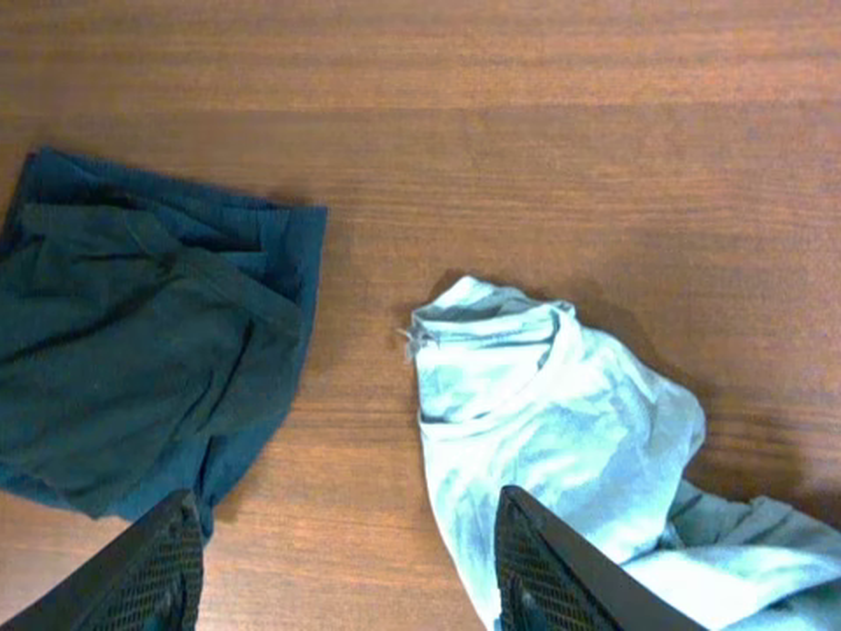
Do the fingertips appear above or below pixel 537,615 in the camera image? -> above
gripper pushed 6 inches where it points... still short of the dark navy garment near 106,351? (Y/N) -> Y
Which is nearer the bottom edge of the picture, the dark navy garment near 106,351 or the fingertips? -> the fingertips
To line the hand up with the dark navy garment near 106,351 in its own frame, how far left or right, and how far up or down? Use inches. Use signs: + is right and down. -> (-6.4, 4.5)
